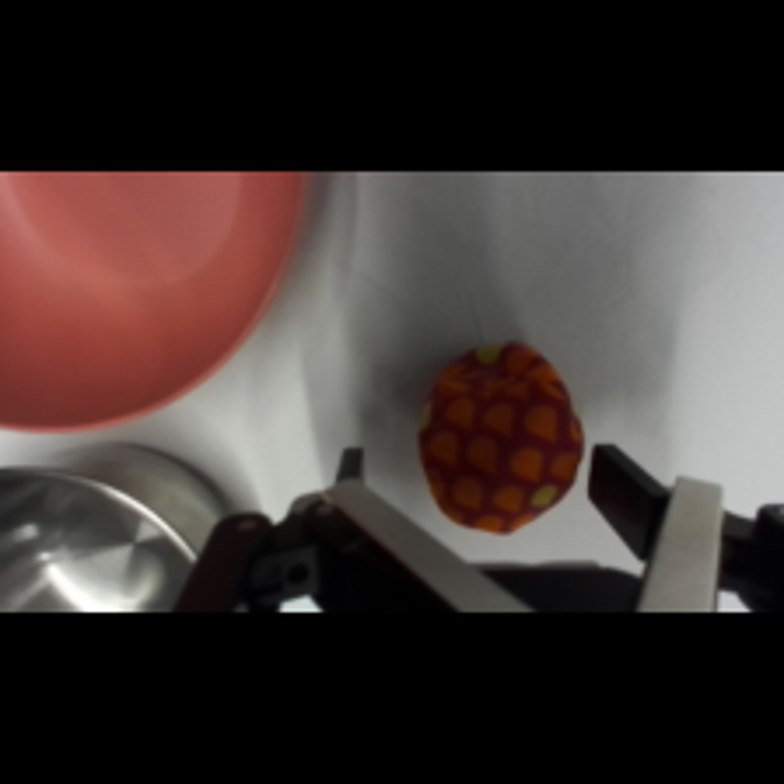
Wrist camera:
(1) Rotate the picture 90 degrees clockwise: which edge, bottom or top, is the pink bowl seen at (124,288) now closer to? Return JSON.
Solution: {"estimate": "top"}
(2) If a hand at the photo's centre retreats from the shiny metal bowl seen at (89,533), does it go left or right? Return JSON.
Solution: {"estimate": "right"}
